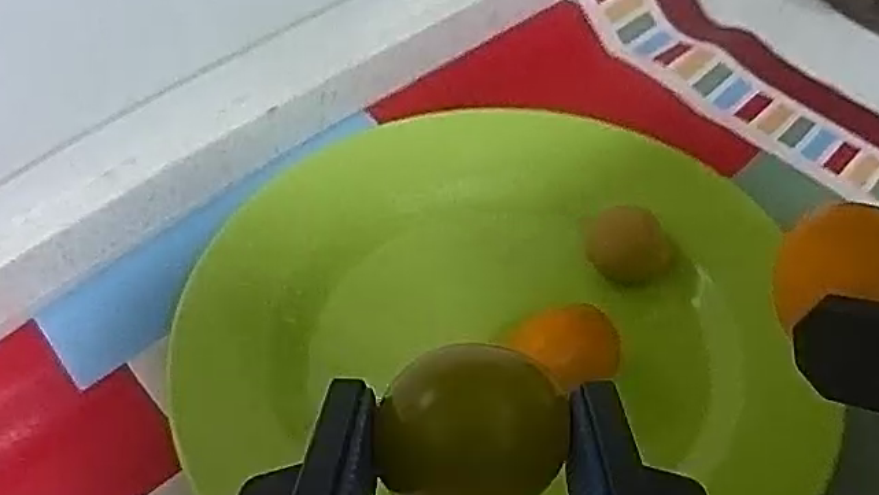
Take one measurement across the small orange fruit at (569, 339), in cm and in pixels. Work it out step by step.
Real size: about 3.1 cm
Opposite edges: (534, 314), (615, 373)
Size in the image = sqrt((615 - 534)^2 + (373 - 314)^2) = 100 px
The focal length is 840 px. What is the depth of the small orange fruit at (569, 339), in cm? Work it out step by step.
Depth = focal length * real size / size in the image = 840 * 3.1 / 100 = 26.0 cm
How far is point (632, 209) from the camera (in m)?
0.294
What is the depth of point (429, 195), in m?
0.321
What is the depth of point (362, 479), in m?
0.109
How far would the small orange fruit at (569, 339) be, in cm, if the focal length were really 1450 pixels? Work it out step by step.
Depth = focal length * real size / size in the image = 1450 * 3.1 / 100 = 45.0 cm
